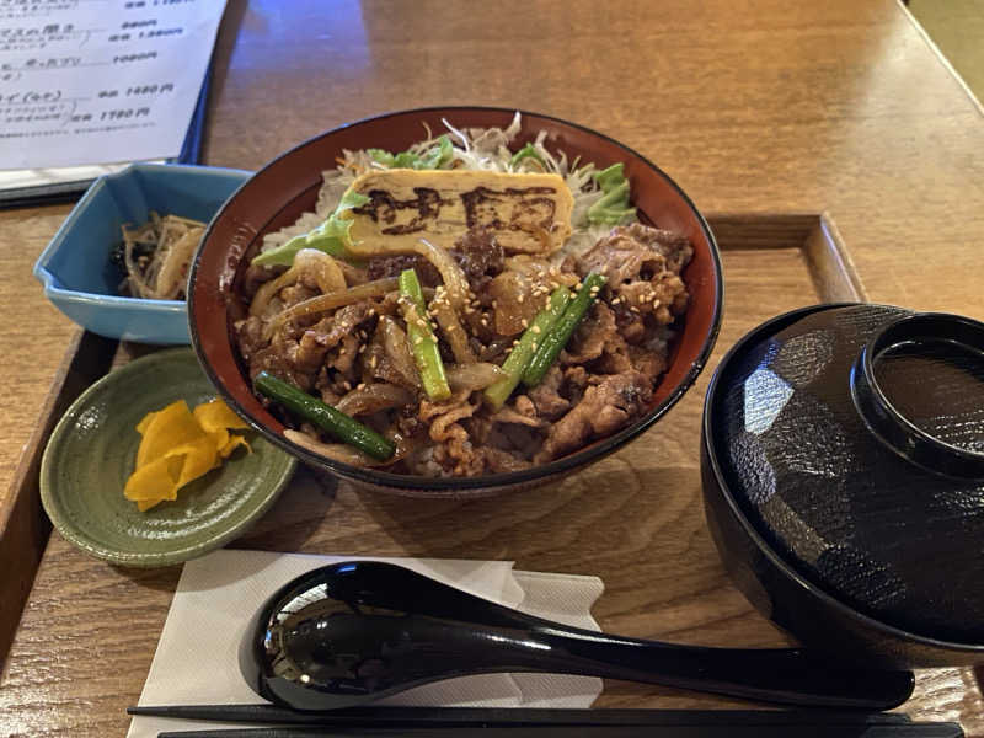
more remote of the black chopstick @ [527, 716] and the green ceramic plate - the green ceramic plate
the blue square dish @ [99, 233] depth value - 32.0 cm
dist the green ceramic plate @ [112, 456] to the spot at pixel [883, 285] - 28.6 cm
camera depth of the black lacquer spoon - 21.1 cm
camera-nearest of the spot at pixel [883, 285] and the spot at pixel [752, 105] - the spot at pixel [883, 285]
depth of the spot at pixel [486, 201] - 28.1 cm
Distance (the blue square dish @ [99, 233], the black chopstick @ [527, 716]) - 25.2 cm
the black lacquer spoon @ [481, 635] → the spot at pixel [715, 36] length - 36.0 cm
